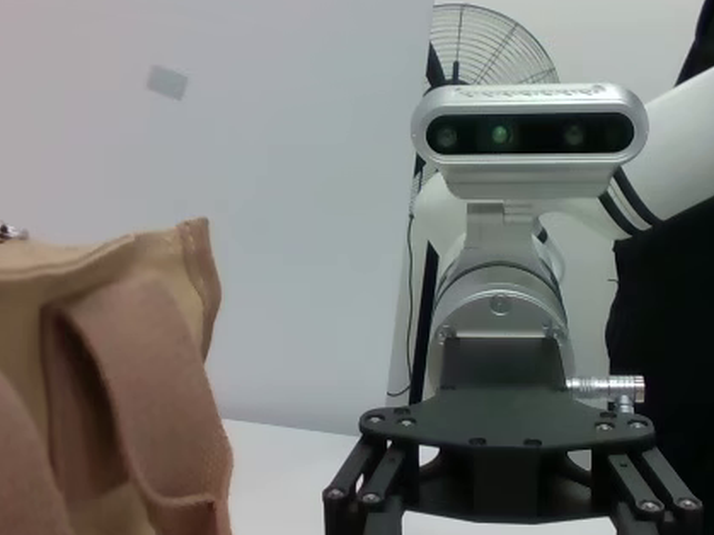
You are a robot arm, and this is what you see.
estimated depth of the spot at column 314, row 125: 83 cm
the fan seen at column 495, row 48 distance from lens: 294 cm
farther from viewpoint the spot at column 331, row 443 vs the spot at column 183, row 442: the spot at column 331, row 443
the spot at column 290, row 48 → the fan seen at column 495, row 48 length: 221 cm
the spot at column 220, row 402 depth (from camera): 89 cm
